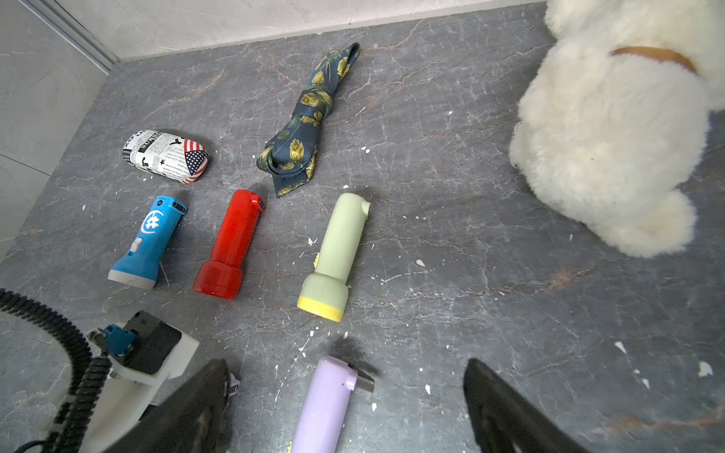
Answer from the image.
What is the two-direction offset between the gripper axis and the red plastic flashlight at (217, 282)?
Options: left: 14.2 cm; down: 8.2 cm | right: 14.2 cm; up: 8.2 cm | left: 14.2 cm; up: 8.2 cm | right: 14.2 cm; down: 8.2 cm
left: 14.2 cm; down: 8.2 cm
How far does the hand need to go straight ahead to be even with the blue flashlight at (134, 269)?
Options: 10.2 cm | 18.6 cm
18.6 cm
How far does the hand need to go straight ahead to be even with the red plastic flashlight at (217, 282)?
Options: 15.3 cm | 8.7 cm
15.3 cm
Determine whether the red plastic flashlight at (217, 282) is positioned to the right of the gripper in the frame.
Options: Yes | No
No
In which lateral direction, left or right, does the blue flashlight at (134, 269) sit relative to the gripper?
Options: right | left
left
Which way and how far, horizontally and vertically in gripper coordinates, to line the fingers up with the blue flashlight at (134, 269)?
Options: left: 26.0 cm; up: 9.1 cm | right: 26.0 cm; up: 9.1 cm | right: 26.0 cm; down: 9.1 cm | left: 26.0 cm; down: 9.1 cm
left: 26.0 cm; down: 9.1 cm
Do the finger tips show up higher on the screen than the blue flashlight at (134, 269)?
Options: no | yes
no
